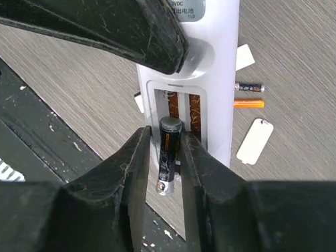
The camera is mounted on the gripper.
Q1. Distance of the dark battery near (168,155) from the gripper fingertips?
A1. 1.2 cm

